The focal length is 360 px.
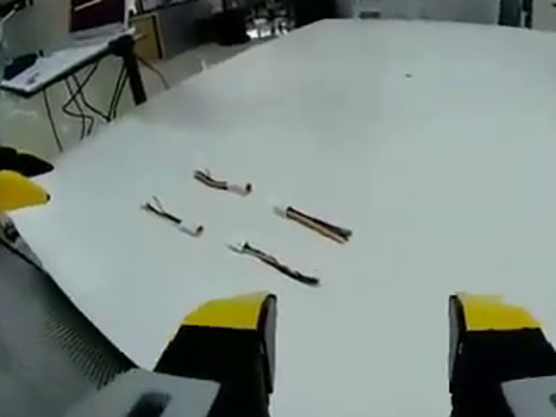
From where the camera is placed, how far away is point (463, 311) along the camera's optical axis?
92mm

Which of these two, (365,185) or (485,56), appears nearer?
(365,185)

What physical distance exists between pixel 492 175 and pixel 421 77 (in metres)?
0.33

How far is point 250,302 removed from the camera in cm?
11.0

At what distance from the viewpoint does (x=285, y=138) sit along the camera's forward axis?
0.47 m

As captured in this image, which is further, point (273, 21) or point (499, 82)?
point (273, 21)

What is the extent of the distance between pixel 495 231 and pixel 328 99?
1.214 feet

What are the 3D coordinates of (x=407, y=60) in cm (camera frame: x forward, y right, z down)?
(67.5, 27.0, -31.2)

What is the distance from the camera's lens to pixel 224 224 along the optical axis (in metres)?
0.35

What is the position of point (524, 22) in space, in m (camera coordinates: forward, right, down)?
(2.008, 1.879, -1.400)

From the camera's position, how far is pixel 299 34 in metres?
1.05

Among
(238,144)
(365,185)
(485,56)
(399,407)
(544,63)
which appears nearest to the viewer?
(399,407)

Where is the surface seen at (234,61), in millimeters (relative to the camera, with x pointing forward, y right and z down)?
(884, -124, -377)

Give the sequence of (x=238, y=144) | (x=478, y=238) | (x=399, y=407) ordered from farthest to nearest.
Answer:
1. (x=238, y=144)
2. (x=478, y=238)
3. (x=399, y=407)

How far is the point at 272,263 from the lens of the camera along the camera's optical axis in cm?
29.3

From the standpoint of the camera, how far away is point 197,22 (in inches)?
177.51

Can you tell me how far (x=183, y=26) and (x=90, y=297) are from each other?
496.1cm

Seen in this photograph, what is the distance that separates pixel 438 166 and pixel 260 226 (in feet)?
0.64

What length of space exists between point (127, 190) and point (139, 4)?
19.518 ft

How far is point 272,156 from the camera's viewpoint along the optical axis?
0.43 m

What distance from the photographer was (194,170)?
0.44m

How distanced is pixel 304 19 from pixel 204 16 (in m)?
1.49
